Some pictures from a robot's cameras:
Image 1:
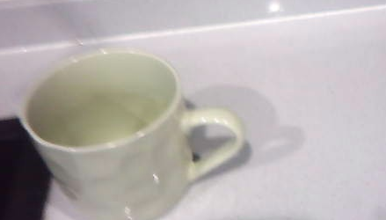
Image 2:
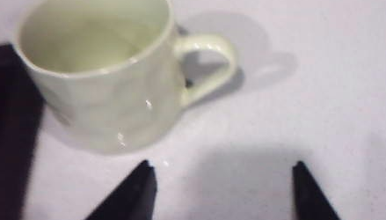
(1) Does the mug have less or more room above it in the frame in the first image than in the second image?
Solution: More.
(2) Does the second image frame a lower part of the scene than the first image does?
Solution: Yes.
